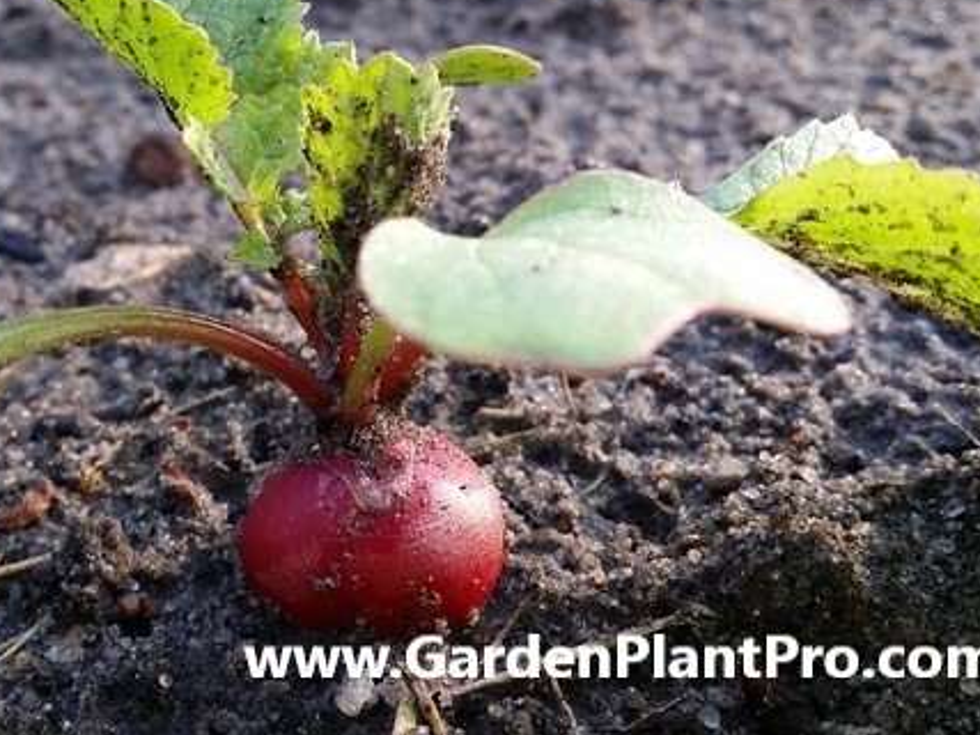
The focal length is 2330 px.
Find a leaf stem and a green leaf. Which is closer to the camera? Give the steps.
Leaf stem: pixel (193, 336), depth ≈ 22.5 cm
Green leaf: pixel (586, 276), depth ≈ 18.1 cm
Depths: 18.1 < 22.5
Answer: green leaf
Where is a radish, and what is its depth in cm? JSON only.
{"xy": [377, 538], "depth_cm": 21.6}
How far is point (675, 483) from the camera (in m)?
0.242
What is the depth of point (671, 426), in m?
0.252
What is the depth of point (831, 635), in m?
0.220
